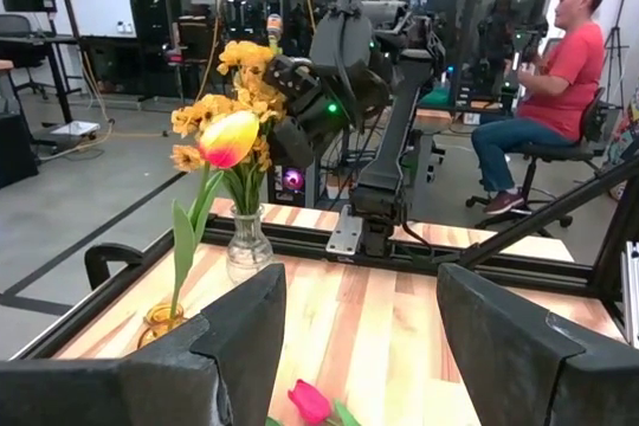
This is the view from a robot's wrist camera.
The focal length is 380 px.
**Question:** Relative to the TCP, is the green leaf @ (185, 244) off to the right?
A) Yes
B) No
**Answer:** B

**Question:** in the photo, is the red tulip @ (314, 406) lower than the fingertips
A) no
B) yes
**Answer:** B

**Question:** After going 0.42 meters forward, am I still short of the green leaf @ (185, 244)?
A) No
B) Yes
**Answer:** A

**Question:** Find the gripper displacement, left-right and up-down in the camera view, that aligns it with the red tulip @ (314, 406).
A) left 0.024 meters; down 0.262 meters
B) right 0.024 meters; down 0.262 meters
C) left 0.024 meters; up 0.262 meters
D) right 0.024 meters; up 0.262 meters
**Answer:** A

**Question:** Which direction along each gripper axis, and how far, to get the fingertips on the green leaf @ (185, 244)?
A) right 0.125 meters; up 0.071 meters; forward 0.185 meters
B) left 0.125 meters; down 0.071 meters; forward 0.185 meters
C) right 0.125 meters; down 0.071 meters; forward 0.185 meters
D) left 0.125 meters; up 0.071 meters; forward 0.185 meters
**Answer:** B

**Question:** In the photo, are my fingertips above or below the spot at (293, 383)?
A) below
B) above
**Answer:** B

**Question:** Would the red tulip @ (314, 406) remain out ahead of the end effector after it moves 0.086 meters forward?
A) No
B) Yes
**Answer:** B

